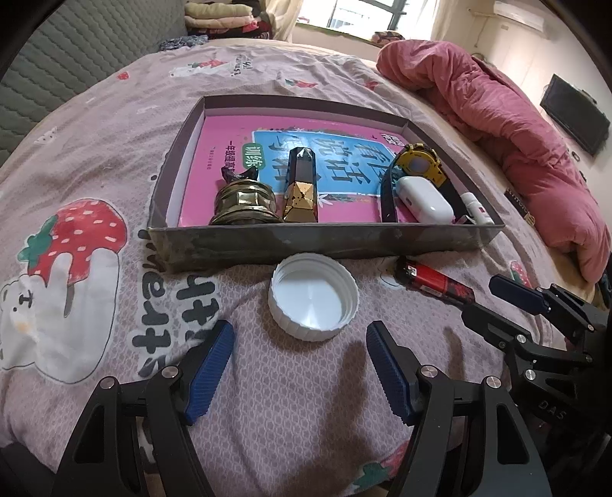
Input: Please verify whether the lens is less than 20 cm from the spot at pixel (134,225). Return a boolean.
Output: True
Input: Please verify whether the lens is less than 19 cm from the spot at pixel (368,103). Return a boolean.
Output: False
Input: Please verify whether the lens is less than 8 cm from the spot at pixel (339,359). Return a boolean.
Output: False
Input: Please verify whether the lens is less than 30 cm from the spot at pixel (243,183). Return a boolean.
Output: True
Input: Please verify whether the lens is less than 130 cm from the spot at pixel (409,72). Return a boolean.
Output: True
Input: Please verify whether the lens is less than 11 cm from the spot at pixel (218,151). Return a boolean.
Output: False
